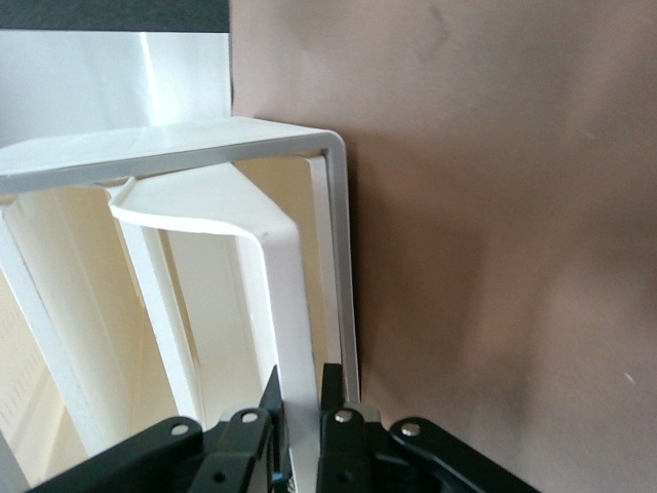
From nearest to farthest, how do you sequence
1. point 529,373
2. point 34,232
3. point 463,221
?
point 529,373, point 463,221, point 34,232

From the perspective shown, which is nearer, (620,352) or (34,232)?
(620,352)

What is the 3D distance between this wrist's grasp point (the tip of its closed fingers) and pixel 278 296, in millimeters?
61

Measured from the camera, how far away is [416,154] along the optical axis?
0.231 meters

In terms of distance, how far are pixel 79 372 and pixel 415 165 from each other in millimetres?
267

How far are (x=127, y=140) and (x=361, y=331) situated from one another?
0.266 m

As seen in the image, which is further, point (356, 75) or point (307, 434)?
point (356, 75)

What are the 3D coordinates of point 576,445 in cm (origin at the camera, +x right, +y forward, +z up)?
(10.1, 16.2, -8.0)

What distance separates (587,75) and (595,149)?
0.025 metres

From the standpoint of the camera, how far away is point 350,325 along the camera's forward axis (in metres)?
0.345

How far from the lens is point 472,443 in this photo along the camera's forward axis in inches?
8.97

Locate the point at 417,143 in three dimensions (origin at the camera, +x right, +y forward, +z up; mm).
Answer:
(49, 228, 62)

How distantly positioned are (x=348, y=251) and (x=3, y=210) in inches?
8.73

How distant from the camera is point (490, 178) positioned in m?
0.181

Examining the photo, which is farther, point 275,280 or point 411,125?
point 411,125

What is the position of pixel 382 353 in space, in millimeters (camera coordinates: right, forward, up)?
(41, 319, -83)

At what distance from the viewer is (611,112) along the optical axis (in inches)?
5.03

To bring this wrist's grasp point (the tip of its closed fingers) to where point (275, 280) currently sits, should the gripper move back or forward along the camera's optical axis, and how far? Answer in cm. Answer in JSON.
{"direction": "back", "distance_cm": 3.9}

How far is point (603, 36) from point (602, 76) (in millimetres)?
12

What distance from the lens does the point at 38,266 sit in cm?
24.7

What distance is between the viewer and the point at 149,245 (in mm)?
258

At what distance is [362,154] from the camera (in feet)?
0.951

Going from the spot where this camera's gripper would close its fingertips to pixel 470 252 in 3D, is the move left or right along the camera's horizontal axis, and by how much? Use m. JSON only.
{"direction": "right", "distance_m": 0.081}

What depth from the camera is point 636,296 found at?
0.427 ft

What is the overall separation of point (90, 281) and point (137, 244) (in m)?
0.140

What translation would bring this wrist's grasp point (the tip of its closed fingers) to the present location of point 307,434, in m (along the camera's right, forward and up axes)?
(0.002, -0.025, -0.003)

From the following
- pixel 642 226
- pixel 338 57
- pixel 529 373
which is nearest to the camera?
pixel 642 226
